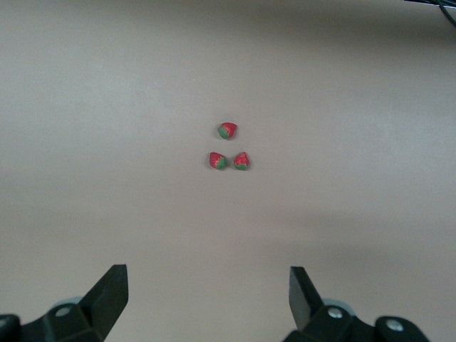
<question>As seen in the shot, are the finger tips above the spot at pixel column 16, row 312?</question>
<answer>Yes.</answer>
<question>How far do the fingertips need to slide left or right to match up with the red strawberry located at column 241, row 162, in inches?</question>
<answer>1.5 in right.</answer>
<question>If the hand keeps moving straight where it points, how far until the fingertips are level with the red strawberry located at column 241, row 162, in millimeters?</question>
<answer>408 mm.</answer>
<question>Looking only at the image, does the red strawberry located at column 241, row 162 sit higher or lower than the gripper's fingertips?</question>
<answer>Higher.</answer>
